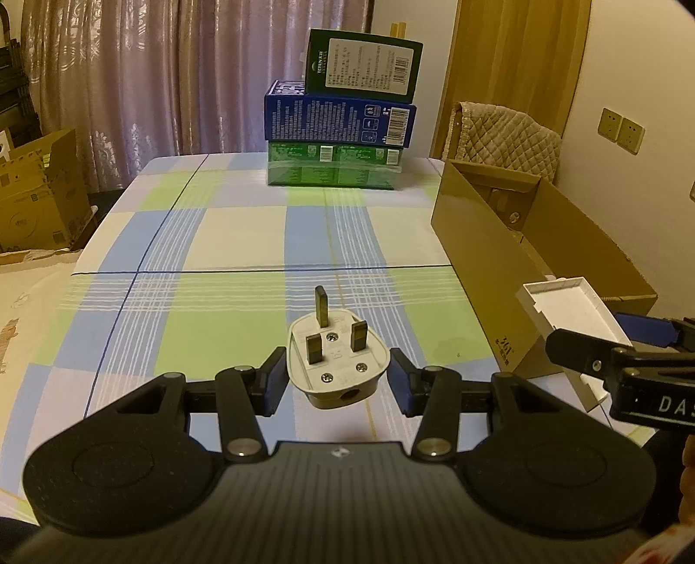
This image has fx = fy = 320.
Let me know the depth of the surface at x=161, y=331. (in inches) A rough figure will do. 13 inches.
Let me know the depth of the surface at x=541, y=126. (in inches) A rough figure will do. 31 inches.
Let me know the depth of the surface at x=392, y=286. (in inches) A rough figure will do. 17 inches.
Let me know the depth of the surface at x=341, y=24. (in inches) A rough figure will do. 47 inches.
Let me know the depth of the surface at x=120, y=361. (in inches) A rough figure will do. 12 inches.
Let me know the depth of the surface at x=530, y=162. (in inches) A rough figure will do. 33 inches.
